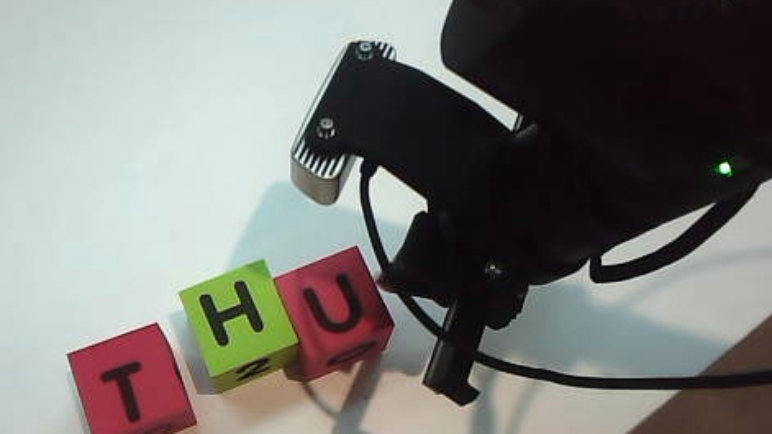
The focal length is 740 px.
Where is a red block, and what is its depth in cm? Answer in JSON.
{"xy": [128, 377], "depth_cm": 38.8}
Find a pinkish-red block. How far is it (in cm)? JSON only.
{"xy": [331, 298], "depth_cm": 40.0}
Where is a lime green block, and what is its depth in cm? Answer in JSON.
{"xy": [236, 315], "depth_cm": 39.9}
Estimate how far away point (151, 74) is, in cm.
50.0
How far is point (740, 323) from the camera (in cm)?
45.3
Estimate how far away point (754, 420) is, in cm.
120.2
